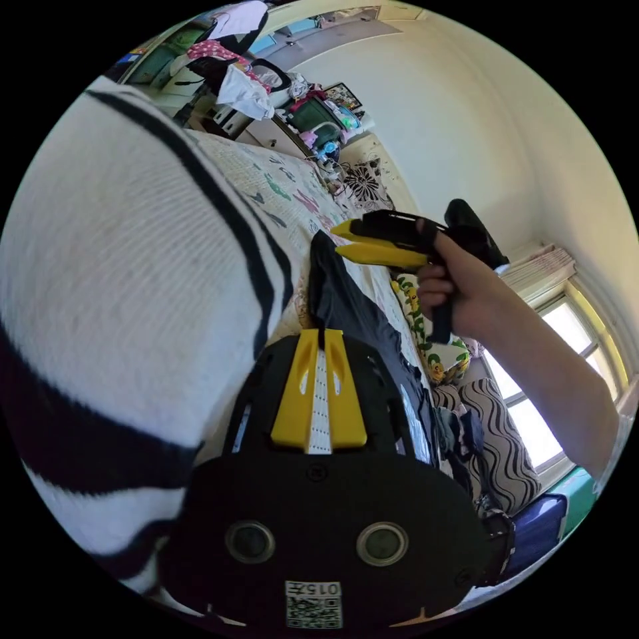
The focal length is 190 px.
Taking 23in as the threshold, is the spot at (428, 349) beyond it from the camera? Yep.
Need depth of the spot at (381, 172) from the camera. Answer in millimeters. 1377mm.
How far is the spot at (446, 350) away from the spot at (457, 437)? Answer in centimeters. 58.6cm.
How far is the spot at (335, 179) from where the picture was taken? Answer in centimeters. 107.3cm.
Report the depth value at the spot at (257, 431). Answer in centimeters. 6.1cm.
